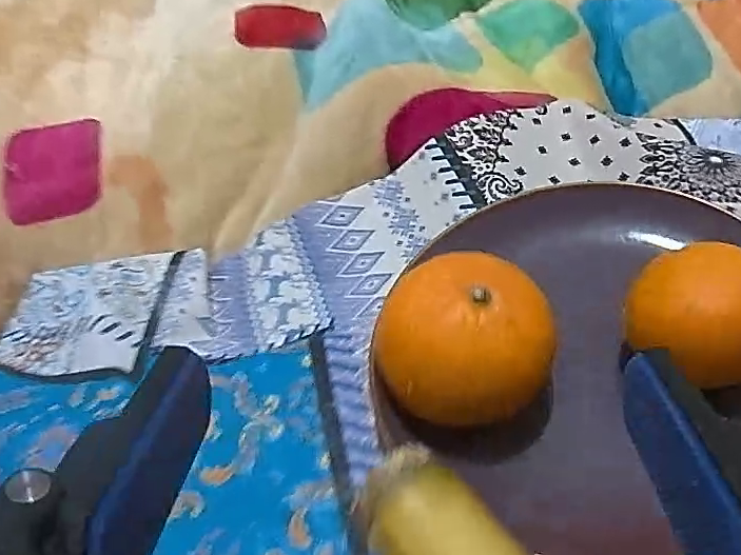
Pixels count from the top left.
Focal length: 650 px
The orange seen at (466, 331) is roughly 0.06 meters across.
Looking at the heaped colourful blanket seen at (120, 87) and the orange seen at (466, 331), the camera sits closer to the orange.
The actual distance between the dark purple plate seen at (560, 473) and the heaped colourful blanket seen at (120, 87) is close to 0.45 meters.
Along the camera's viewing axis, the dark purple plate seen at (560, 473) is 0.22 meters out.
